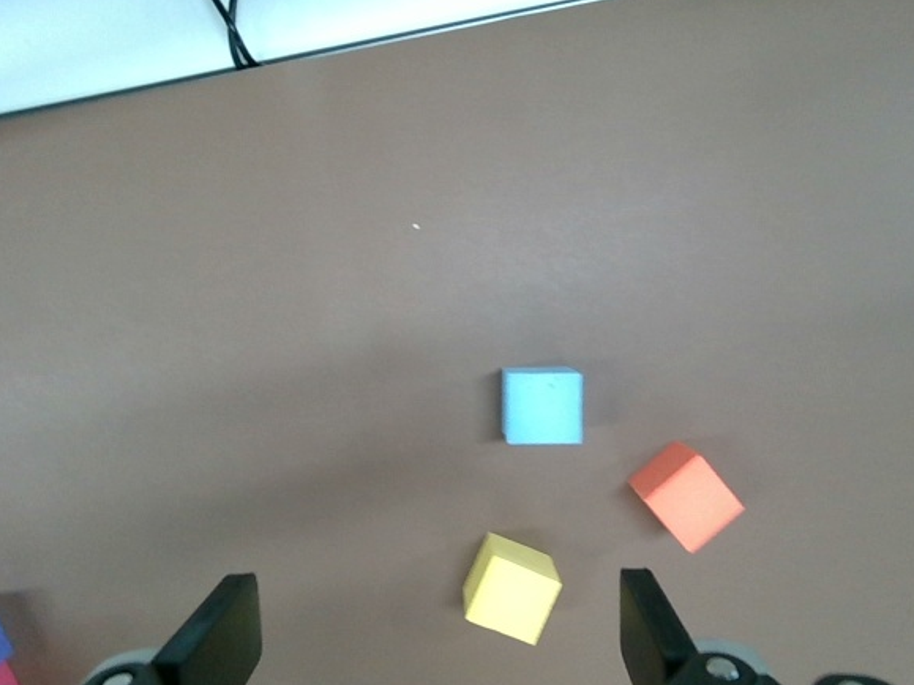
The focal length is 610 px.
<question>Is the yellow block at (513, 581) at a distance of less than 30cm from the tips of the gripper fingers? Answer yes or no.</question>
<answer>No.</answer>
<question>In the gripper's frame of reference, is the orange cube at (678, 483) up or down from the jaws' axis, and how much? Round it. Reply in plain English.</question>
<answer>The TCP, moving up or down in the gripper frame to center on the orange cube at (678, 483), needs to go 9cm down.</answer>
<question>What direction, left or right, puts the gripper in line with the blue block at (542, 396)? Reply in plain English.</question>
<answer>From the hand's current position, the blue block at (542, 396) is to the right.</answer>
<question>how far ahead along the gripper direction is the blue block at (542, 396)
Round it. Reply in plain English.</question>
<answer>Counting only the direction the gripper points, the blue block at (542, 396) is ahead of the jaw tips by 34cm.</answer>
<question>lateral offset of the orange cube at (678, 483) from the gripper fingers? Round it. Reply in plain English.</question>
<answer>The left-right offset of the orange cube at (678, 483) with respect to the end effector is 18cm right.</answer>
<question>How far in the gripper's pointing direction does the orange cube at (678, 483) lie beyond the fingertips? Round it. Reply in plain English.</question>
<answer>The remaining forward travel before the fingers are even with the orange cube at (678, 483) is 35cm.</answer>
